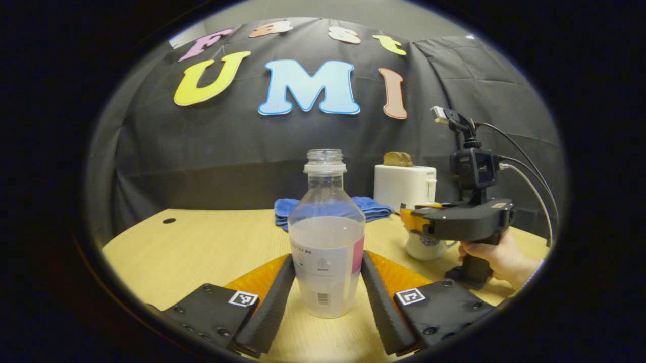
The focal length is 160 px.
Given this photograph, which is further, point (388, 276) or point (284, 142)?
point (284, 142)

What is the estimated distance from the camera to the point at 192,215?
1.489 ft

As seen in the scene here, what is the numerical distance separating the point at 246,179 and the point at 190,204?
30.6cm

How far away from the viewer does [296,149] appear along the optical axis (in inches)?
21.41

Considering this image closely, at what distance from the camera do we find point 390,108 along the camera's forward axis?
56.0cm

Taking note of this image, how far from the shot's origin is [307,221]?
4.11 inches

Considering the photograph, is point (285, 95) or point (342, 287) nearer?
point (342, 287)

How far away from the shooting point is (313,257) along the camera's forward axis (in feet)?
0.332

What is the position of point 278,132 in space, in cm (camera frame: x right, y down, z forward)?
(-15.7, -21.3, 52.2)

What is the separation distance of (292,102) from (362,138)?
11.86 inches

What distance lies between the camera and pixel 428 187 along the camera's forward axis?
0.414m

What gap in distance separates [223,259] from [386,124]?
2.361 feet

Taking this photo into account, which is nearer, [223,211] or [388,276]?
[388,276]

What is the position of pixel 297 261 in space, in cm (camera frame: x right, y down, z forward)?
(-2.1, 6.8, 11.2)

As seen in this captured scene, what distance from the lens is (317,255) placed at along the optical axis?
100mm

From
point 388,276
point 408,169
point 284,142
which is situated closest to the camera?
point 388,276

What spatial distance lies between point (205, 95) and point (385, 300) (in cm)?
80.5

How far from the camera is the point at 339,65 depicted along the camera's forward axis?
1.653ft

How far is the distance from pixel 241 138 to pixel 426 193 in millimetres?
650

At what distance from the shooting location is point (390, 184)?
0.479 metres

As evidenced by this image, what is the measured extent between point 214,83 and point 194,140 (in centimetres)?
28.8

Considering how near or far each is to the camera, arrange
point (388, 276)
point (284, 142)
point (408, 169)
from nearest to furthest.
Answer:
point (388, 276)
point (408, 169)
point (284, 142)

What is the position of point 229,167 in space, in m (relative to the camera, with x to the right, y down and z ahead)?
(-0.340, -0.077, 0.513)
